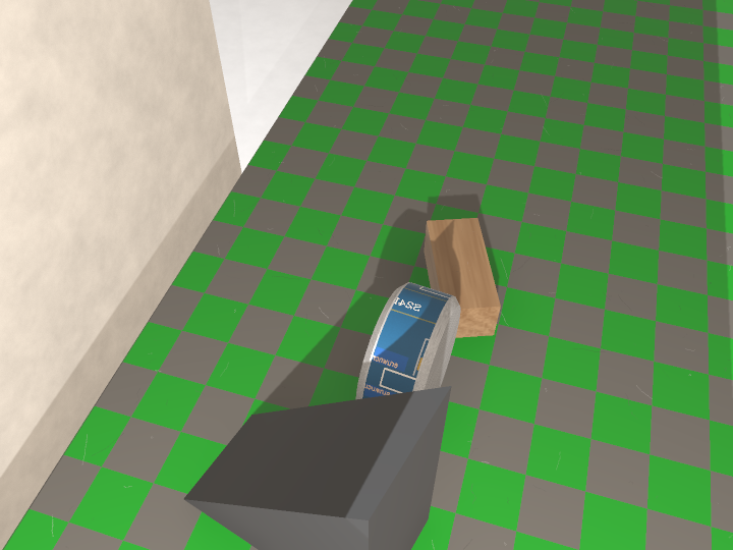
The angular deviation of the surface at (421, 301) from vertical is 74 degrees.
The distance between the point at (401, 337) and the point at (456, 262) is 11.6 centimetres.
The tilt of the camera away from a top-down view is 40 degrees.
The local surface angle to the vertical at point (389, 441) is 41 degrees.
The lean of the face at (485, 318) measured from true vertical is 0 degrees.
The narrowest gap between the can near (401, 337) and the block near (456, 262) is 0.8 centimetres.
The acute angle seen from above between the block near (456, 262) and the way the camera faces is 4 degrees.
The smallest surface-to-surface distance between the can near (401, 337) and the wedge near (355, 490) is 1.6 centimetres.
